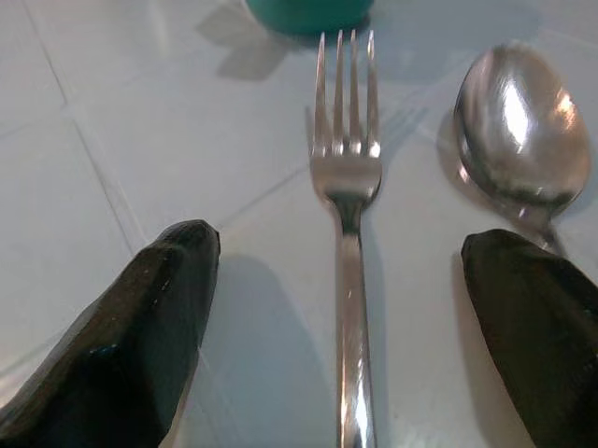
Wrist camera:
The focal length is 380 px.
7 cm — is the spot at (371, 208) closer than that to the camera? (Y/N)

N.

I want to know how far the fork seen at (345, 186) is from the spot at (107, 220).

About 7.7 cm apart.

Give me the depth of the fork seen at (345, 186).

Close to 12.4 cm.

